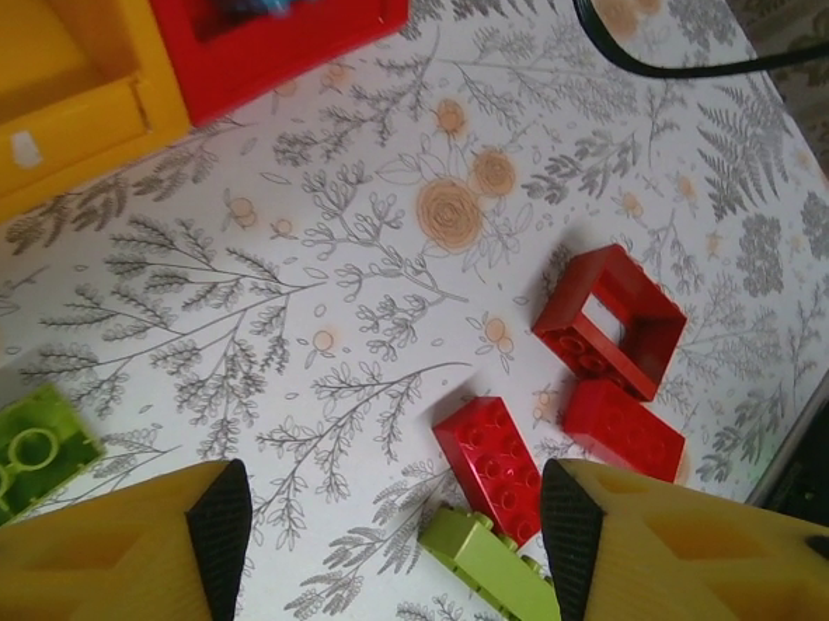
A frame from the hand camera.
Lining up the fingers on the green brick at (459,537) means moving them 29 mm to the right and 124 mm down.
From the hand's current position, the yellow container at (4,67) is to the left.
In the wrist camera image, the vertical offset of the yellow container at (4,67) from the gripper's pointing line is 56 mm up.
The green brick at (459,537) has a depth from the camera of 229 mm.
